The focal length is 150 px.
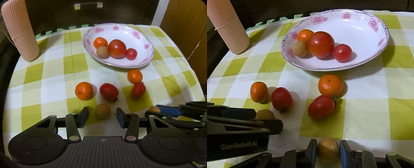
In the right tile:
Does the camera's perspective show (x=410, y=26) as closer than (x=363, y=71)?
No

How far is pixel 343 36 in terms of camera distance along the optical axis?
275mm

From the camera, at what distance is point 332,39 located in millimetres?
230

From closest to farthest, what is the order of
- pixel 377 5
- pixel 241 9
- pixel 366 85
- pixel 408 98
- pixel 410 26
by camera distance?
pixel 408 98, pixel 366 85, pixel 410 26, pixel 377 5, pixel 241 9

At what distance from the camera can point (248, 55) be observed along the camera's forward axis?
341 mm

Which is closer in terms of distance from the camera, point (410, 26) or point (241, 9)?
point (410, 26)

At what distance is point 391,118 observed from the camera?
0.531 feet

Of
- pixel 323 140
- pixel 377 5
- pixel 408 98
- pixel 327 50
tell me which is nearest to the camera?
pixel 323 140

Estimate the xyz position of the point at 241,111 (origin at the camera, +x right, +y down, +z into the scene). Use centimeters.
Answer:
(-9.1, 3.2, 18.1)

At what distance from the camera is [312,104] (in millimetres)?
186

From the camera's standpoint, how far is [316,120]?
191 mm

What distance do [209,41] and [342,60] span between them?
1.291ft

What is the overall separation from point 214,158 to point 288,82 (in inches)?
7.10

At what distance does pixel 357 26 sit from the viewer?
278mm

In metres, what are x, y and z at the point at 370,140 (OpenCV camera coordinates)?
(0.068, 0.063, 0.154)

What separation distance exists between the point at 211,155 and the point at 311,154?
71 millimetres

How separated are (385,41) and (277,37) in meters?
0.247

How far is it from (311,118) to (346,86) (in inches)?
2.60

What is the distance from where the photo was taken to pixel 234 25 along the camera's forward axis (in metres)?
0.303

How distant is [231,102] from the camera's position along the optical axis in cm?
25.5

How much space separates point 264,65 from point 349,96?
0.597ft

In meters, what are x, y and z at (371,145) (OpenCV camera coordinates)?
(0.068, 0.069, 0.150)

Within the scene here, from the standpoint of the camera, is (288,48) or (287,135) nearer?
(287,135)
